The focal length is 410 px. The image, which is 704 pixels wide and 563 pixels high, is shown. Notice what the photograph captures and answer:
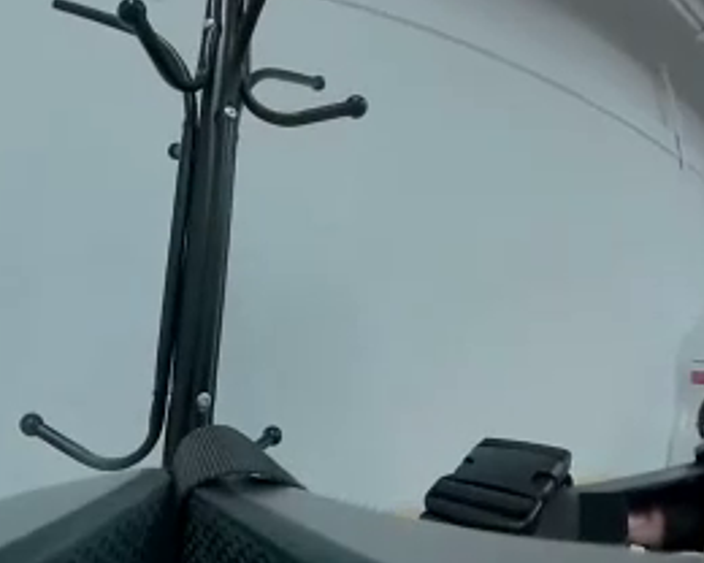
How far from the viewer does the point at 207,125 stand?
337 mm

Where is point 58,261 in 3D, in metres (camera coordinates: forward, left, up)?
(0.720, 0.616, 0.044)

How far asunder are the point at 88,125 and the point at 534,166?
1.466 m

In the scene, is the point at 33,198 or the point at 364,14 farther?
the point at 364,14

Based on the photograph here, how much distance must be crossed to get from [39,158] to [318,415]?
2.998 ft

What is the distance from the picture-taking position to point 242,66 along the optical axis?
0.361 meters

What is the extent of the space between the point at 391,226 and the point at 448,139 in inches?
15.40

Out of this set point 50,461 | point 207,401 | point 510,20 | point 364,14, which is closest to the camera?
point 207,401

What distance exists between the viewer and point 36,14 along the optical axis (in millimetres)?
744

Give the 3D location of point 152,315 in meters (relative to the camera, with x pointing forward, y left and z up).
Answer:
(0.815, 0.422, -0.078)

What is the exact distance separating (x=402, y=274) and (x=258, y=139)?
0.520m

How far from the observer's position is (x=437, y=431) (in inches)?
45.90

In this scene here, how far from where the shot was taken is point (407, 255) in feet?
3.874

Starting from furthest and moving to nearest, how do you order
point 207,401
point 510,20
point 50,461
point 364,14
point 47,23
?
point 510,20
point 364,14
point 47,23
point 50,461
point 207,401

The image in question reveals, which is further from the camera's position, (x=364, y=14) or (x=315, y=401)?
(x=364, y=14)

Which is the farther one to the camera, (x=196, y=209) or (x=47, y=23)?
(x=47, y=23)

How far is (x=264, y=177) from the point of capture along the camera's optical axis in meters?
0.999

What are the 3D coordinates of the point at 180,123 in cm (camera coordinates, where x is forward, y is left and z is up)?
(90.5, 39.6, 39.8)

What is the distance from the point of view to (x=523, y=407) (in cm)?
135.1

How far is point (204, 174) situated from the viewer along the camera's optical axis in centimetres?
33.3

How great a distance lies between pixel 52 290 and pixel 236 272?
42.6 cm

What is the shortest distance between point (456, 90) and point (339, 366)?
0.995m

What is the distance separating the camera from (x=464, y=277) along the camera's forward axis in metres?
1.276
